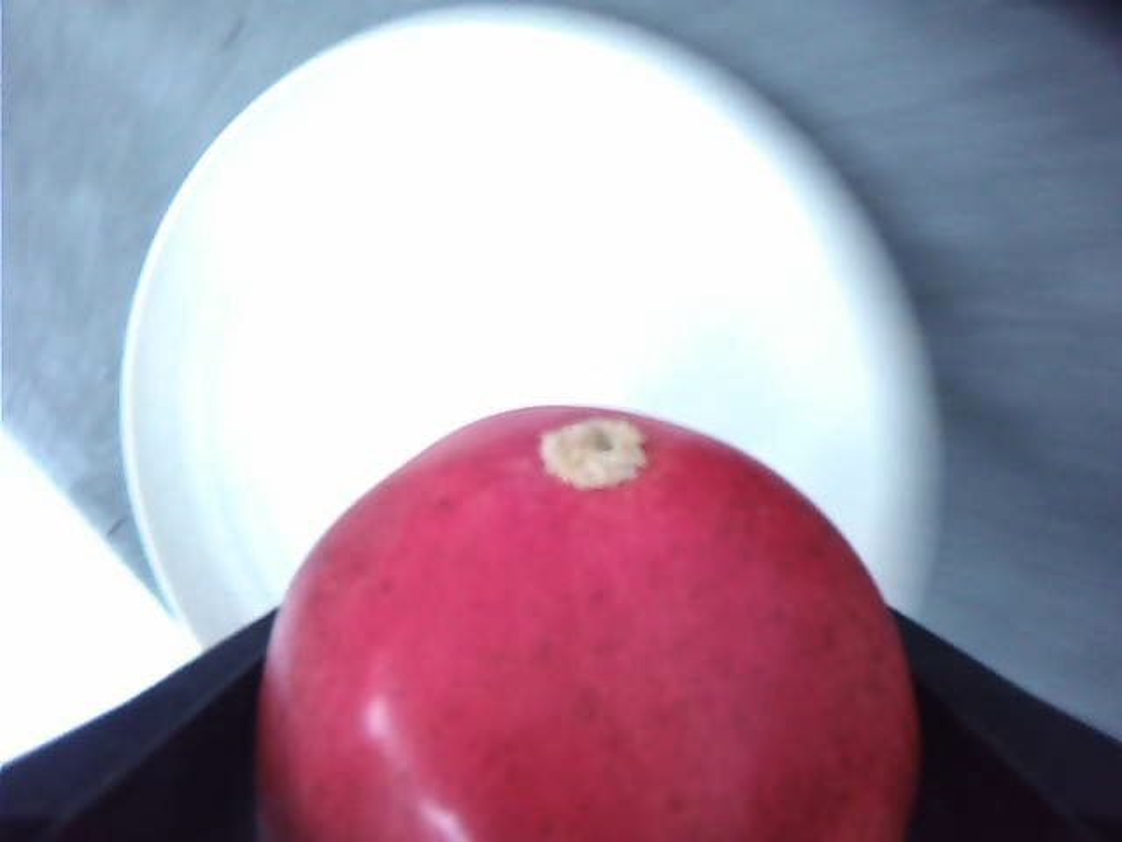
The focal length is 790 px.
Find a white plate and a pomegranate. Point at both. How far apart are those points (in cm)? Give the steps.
White plate: at (528, 230), depth ≈ 20.3 cm
Pomegranate: at (588, 651), depth ≈ 6.5 cm
Difference across the image ≈ 6.9 cm
Depth difference = 20.3 - 6.5 = 13.8 cm
Distance = √(difference across the image² + depth difference²) = √(6.9² + 13.8²) = 15.4 cm
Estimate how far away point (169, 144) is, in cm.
23.3
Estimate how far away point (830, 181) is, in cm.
18.7
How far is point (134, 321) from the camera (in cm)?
21.2
